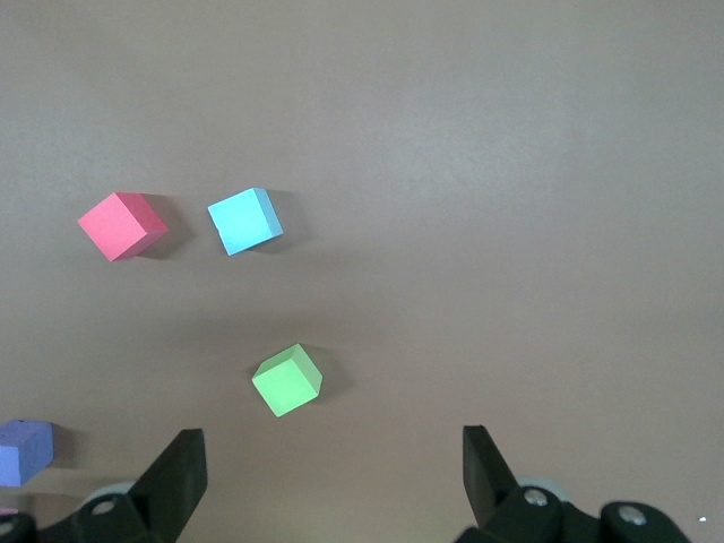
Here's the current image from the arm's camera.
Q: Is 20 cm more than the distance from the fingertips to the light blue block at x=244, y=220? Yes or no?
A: No.
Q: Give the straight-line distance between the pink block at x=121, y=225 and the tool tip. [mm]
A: About 449 mm.
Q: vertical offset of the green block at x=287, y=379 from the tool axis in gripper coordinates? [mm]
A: 111 mm down.
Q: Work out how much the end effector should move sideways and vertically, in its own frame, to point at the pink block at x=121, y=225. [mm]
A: 267 mm left; 75 mm up.
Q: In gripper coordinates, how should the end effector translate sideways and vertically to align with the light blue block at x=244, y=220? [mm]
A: 123 mm left; 81 mm up.
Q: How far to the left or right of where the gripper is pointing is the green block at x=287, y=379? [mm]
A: 79 mm left.
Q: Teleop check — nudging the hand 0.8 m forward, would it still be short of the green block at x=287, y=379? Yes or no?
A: No.
